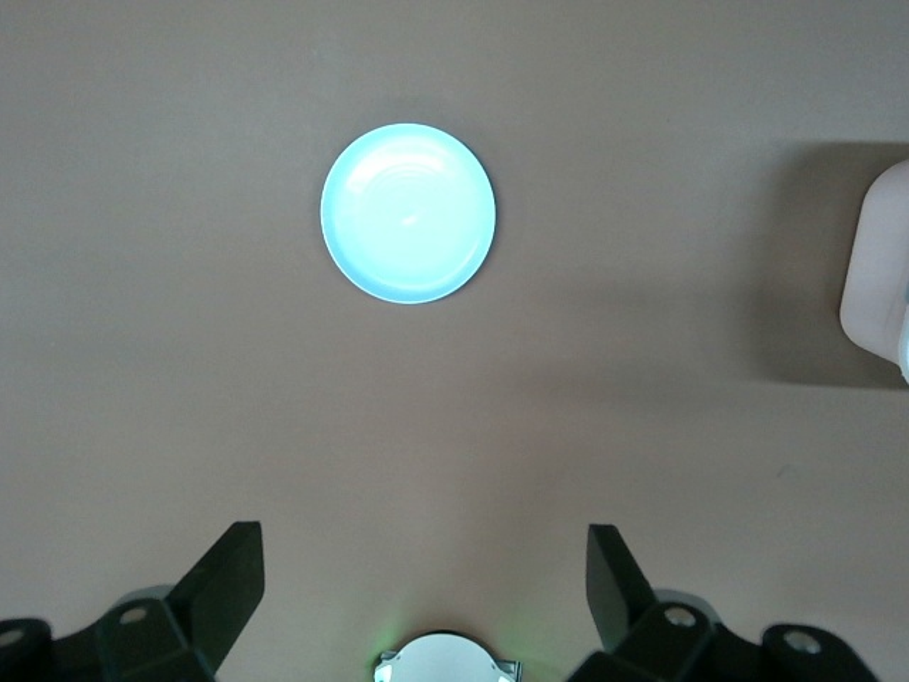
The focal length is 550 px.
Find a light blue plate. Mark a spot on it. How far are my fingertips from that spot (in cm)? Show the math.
Where the fingertips would meet: at (424, 555), depth ~ 16.4 cm
Light blue plate: at (408, 202), depth ~ 58.6 cm
Ahead = object depth - fingertip depth = 58.6 - 16.4 = 42.2 cm
Right of the fingertips ~ -4.4 cm
Down from the fingertips ~ -21.6 cm
Distance = sqrt(ahead**2 + right**2 + down**2) = sqrt(42.2**2 + (-4.4)**2 + (-21.6)**2) = 47.6 cm
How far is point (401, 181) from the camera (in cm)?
58.0
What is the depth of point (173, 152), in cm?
59.4
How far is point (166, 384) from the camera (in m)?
0.662
